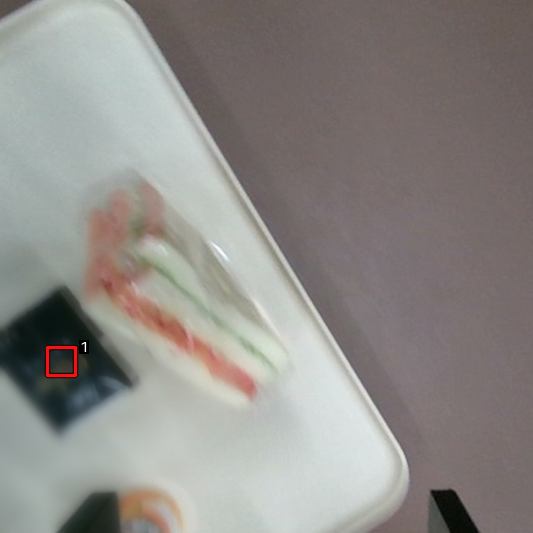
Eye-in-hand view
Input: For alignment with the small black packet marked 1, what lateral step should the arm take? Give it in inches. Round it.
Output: 5 to the left
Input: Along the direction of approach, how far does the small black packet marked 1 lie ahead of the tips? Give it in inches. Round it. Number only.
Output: 6
